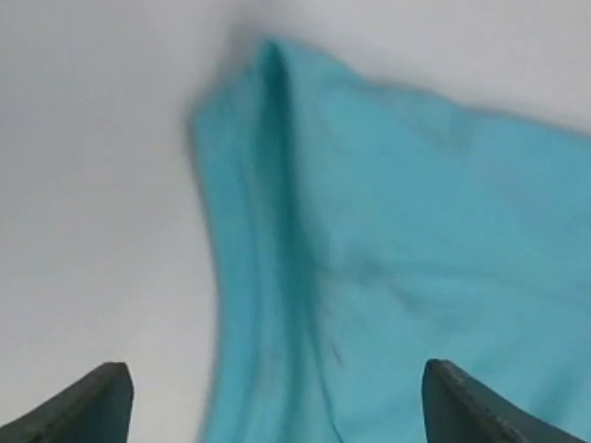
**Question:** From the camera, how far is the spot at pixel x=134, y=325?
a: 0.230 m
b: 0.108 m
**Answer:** a: 0.230 m

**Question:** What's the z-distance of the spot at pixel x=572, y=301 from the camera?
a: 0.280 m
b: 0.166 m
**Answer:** a: 0.280 m

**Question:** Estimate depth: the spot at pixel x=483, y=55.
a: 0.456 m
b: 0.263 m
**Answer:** b: 0.263 m

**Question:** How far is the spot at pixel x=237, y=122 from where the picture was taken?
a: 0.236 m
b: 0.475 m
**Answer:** a: 0.236 m

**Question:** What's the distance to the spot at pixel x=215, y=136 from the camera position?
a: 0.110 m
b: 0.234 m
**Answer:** b: 0.234 m

